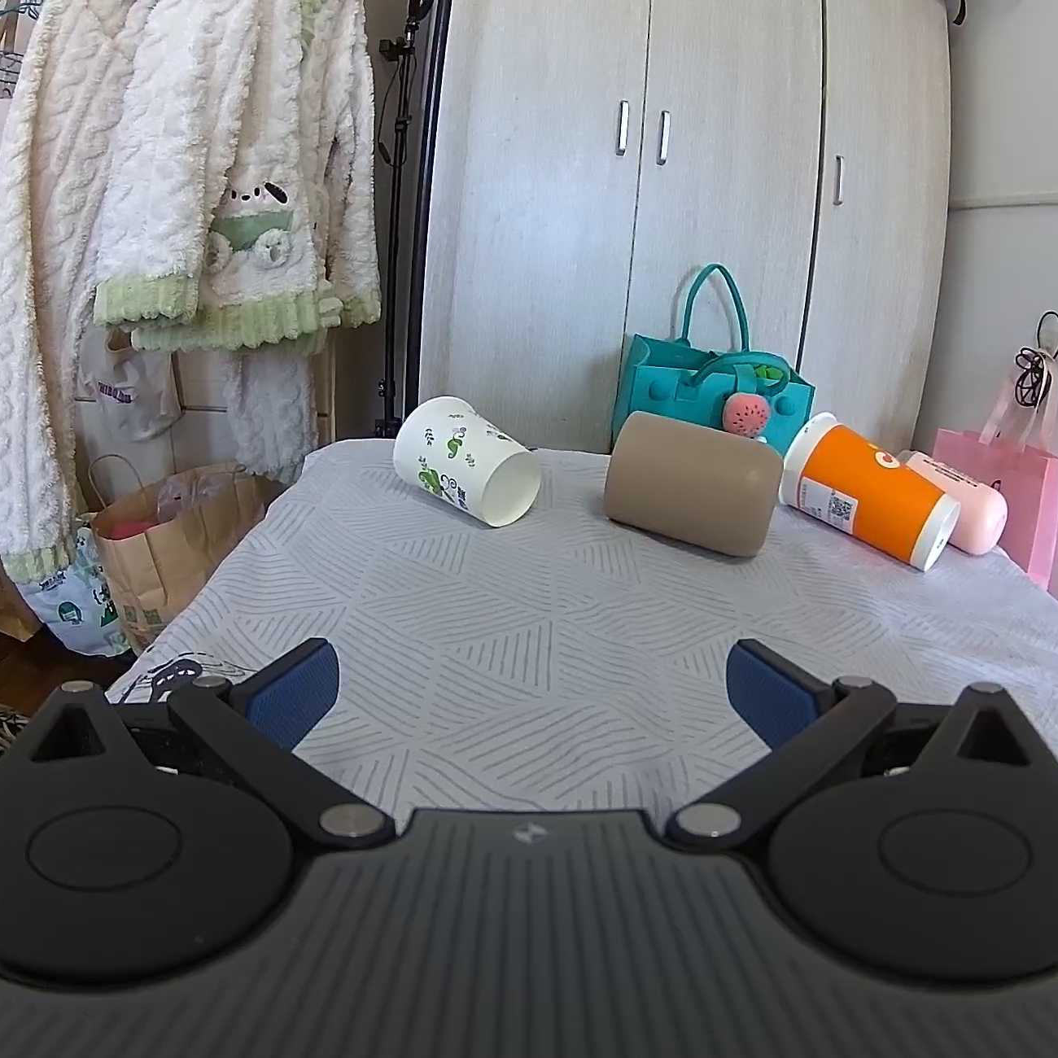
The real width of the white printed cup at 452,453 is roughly 5.8 cm.
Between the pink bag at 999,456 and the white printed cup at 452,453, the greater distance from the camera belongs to the pink bag.
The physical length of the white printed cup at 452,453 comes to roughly 10.0 cm.
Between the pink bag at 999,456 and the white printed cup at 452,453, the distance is 95.7 cm.
